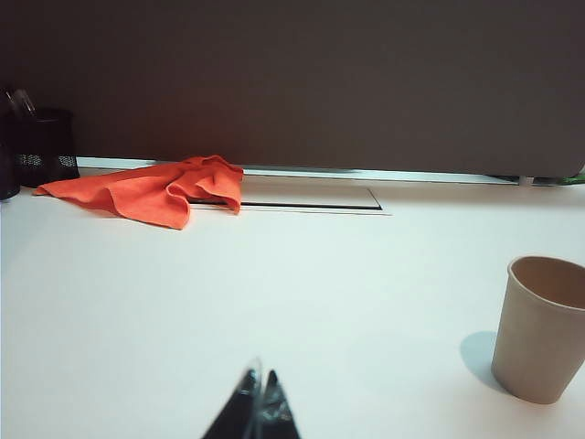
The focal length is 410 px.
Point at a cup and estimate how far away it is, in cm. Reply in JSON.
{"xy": [541, 327], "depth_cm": 28.5}
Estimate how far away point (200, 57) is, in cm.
62.1
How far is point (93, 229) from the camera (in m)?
0.510
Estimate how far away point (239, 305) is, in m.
0.394
